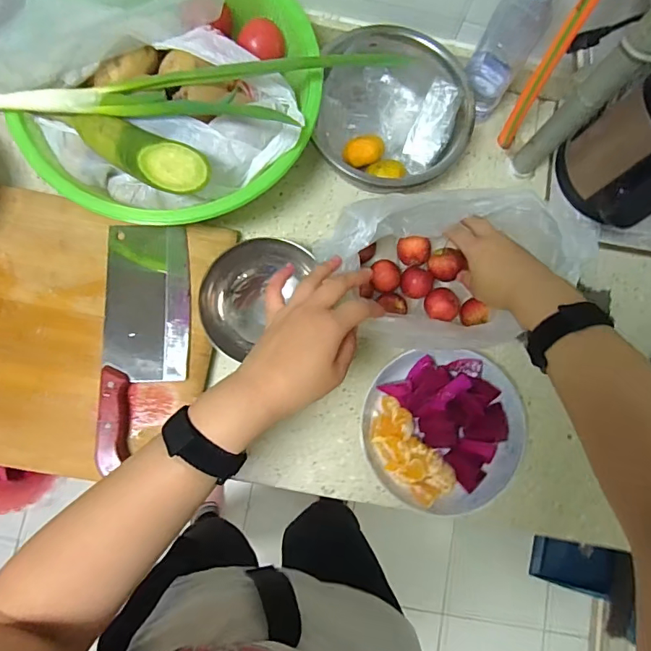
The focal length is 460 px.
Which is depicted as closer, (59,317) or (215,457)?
(215,457)

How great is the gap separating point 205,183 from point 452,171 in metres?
0.36

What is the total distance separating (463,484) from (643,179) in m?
0.39

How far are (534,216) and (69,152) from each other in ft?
1.72

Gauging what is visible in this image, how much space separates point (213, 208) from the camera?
482 millimetres

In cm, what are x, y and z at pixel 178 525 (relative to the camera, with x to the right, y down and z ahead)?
(-10.8, 14.6, 33.5)

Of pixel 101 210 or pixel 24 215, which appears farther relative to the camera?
pixel 24 215

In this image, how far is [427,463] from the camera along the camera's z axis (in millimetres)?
528

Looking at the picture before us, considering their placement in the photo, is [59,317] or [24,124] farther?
[59,317]

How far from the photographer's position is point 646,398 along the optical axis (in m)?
0.31

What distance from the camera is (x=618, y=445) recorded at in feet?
1.04

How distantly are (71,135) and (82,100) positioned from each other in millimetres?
49

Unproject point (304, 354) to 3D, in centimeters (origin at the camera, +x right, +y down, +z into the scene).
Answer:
(-1.6, 2.2, 34.6)

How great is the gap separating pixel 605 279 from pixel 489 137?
0.25 m

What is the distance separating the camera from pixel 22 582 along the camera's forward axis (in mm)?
290

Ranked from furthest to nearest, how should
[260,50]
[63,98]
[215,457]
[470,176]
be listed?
[470,176] > [260,50] > [63,98] > [215,457]

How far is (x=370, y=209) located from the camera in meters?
0.46

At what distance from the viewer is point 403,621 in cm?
52.7

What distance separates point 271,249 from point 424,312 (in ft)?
0.68

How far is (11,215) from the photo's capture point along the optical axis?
0.55m

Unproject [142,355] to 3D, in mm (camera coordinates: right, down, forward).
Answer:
(-212, 35, 529)

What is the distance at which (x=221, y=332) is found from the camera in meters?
0.49

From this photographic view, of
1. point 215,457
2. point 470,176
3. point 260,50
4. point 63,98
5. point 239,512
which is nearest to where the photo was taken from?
point 215,457
